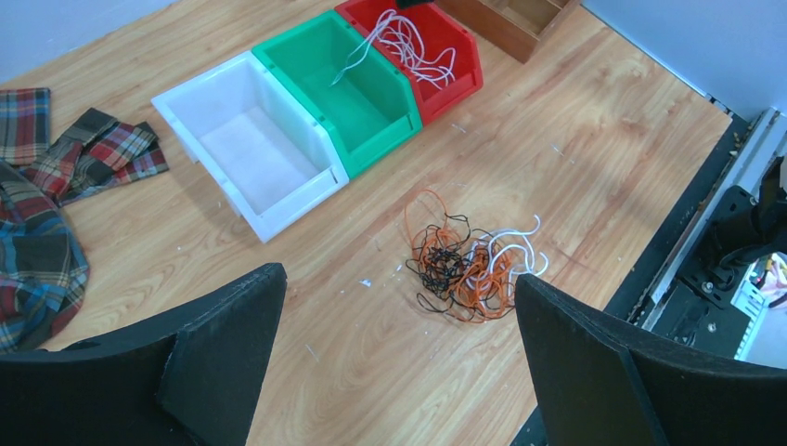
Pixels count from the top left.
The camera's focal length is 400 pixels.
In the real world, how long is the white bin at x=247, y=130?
185 millimeters.

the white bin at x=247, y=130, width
118 millimeters.

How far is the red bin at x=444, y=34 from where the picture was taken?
535 millimeters.

